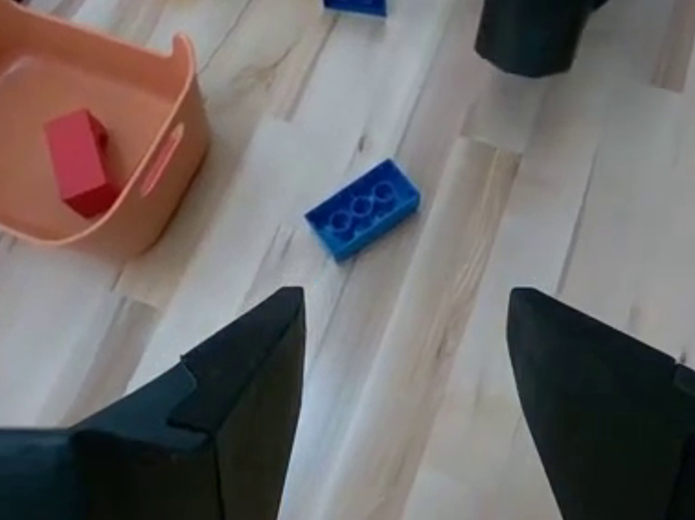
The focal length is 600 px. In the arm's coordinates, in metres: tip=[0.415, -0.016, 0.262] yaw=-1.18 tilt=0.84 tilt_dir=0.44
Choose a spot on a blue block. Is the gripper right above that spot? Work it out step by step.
Blue block: at (363, 212)
Spot straight below the gripper: (396, 465)
Gap right in the image ≈ -0.017 m
Gap up in the image ≈ 0.143 m
Image right, in the arm's axes = (cos(yaw), sin(yaw)) = (cos(-1.18), sin(-1.18)) = (0.381, -0.925)
Image up, in the arm's axes = (-sin(yaw), cos(yaw)) = (0.925, 0.381)
Move = gap right × image right + gap up × image up = -0.017 × (0.381, -0.925) + 0.143 × (0.925, 0.381) = (0.126, 0.070) m
New position = tip + move = (0.415, -0.016) + (0.126, 0.070) = (0.541, 0.054) m
Length of the move = √(0.126² + 0.070²) = 0.144 m
Lined up (within 0.02 m)? 0.144 ≥ 0.02, so no
